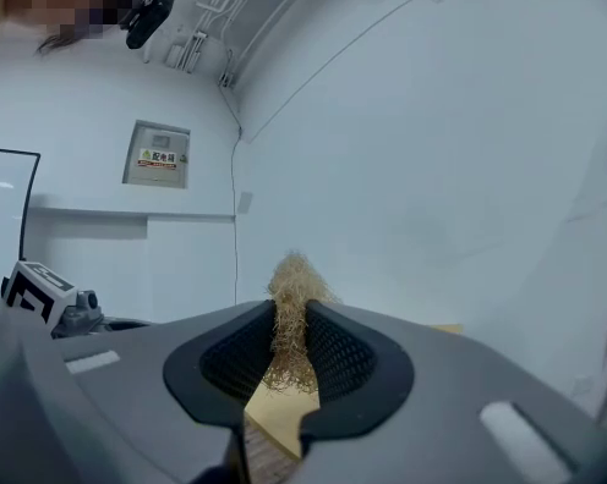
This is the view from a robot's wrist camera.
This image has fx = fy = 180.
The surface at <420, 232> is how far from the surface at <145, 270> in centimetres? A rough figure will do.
160 cm
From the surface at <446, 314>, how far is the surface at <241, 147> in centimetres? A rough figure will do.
184 cm
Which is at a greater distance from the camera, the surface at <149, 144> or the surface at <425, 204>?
the surface at <149, 144>
